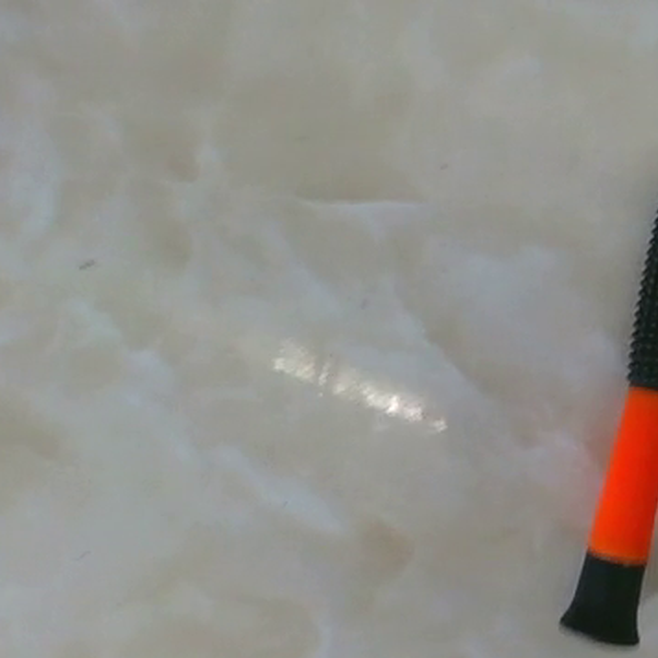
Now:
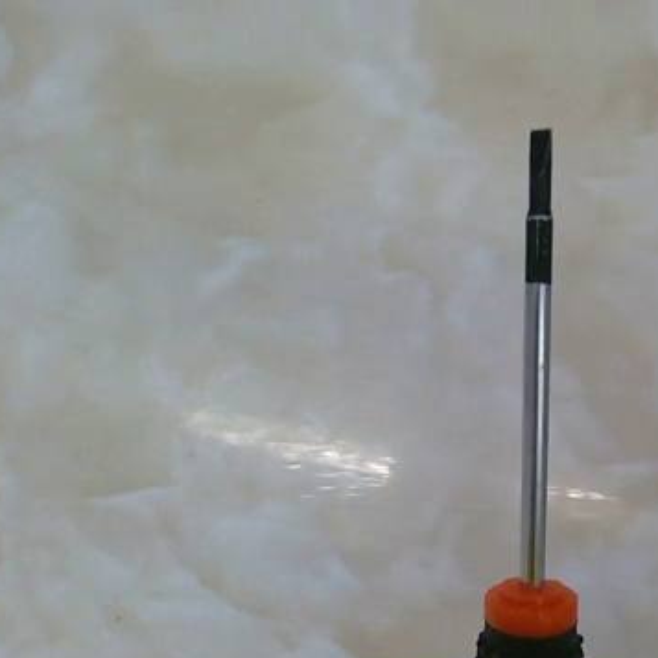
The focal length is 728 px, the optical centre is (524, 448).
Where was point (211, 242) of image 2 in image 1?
out of view
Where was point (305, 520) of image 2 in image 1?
[574, 278]
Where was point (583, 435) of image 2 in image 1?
out of view
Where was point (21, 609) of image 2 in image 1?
[201, 327]
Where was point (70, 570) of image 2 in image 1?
[270, 289]
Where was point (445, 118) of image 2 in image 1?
out of view
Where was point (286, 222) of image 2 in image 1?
out of view
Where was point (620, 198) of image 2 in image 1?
out of view
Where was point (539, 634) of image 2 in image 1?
moved
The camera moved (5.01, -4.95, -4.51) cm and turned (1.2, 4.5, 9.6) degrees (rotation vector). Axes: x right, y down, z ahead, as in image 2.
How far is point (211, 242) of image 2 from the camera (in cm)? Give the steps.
Match in image 1: out of view, so can't triangulate
Depth ≈ 18.3 cm
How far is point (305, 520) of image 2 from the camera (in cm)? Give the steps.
Match in image 1: (574, 278)
Lens distortion: small
Without the rotation = (574, 278) rotated by (-1.2, -4.5, -9.6) degrees = (489, 293)
Disparity in y = 293 - 520 = -227 px
Pixels from centre = 293 - 448 = -155 px
Depth = (focal length * move down - pixels from centre * move ahead) / disparity = (728 * (-4.95) - (-155) * (-4.51)) / (-227) = (-3603.6 - 699.05) / (-227) = -4302.65 / (-227) = 19.0 cm
